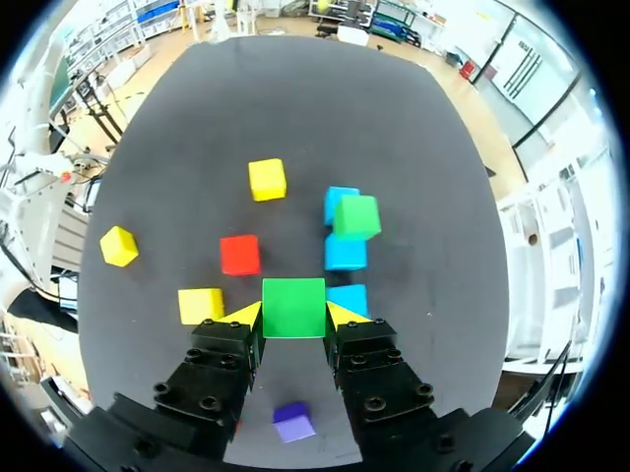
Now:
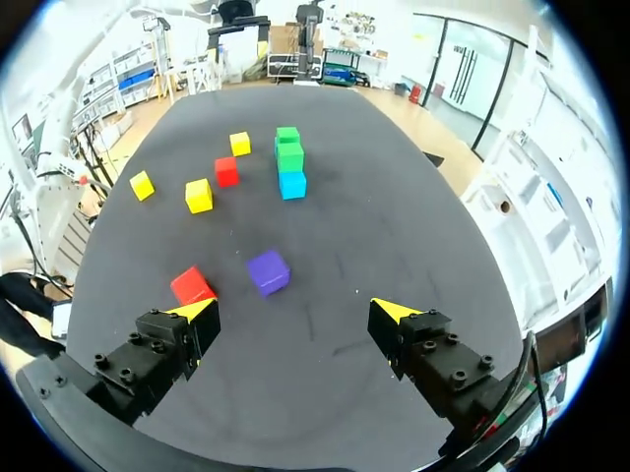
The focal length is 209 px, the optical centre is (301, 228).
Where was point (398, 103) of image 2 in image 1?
[447, 72]
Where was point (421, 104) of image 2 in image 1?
[471, 82]
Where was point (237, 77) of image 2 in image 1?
[274, 11]
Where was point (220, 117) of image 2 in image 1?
[238, 91]
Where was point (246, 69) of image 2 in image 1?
[285, 5]
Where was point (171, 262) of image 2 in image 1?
hidden
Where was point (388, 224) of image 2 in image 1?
[434, 352]
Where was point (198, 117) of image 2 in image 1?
[206, 86]
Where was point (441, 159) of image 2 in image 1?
[494, 174]
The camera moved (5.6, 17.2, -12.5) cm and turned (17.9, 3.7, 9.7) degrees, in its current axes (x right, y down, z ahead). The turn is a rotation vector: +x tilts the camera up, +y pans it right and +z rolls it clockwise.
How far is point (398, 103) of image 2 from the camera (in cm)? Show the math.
In image 1: (447, 72)
Lens distortion: too large to triangulate
Depth ≈ 298.0 cm
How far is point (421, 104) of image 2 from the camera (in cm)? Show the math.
In image 1: (471, 82)
Lens distortion: too large to triangulate
Depth ≈ 318.2 cm
